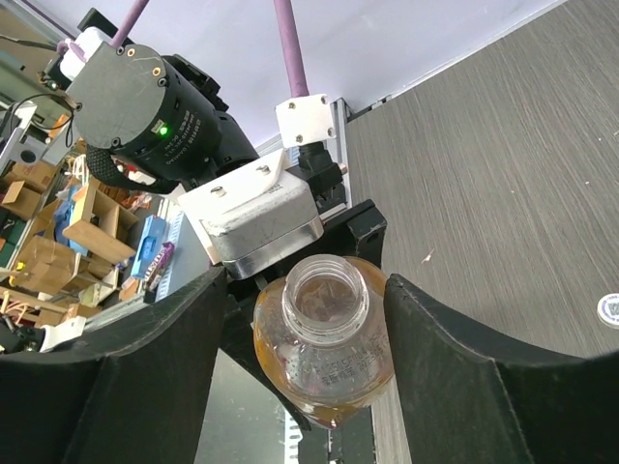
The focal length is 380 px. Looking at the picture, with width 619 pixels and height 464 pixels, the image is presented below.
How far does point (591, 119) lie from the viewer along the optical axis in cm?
42.7

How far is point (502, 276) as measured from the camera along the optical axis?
41.1cm

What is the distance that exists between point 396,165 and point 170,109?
0.448 metres

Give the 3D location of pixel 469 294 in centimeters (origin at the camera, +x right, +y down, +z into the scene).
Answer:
(17.8, 7.0, 42.3)

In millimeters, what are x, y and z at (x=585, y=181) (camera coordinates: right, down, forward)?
(294, -54, 401)

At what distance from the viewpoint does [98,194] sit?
2.723 metres

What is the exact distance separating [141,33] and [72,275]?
90.50 inches

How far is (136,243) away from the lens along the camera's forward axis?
2723mm

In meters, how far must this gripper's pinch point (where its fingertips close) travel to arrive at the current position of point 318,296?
0.011

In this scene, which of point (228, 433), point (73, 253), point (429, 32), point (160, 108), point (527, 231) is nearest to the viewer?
point (160, 108)

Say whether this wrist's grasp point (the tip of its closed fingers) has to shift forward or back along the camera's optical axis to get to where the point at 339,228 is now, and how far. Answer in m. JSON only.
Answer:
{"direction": "forward", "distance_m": 0.055}

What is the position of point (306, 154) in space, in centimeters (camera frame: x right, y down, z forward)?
(-0.2, -3.2, 15.4)

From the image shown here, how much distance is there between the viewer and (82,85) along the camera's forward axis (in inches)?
7.45

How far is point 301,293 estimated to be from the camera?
0.503 feet

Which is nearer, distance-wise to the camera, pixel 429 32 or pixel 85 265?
pixel 429 32

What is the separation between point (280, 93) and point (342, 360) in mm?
666

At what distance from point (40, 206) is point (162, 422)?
3652 millimetres

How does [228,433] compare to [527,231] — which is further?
[228,433]

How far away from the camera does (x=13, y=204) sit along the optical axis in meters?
2.845

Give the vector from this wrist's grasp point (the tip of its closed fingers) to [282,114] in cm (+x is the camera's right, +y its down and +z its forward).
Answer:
(-0.8, -6.5, 0.2)

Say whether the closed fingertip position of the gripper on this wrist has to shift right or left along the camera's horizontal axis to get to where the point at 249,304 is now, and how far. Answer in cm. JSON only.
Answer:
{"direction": "left", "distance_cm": 3.2}

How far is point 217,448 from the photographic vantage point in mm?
541

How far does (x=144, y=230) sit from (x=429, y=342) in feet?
3.056

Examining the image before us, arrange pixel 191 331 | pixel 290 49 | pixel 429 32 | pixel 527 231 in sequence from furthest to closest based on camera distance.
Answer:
pixel 429 32, pixel 527 231, pixel 290 49, pixel 191 331

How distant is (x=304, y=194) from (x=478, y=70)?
21.28 inches

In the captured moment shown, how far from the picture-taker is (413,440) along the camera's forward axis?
0.104m

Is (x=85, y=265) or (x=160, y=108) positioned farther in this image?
(x=85, y=265)
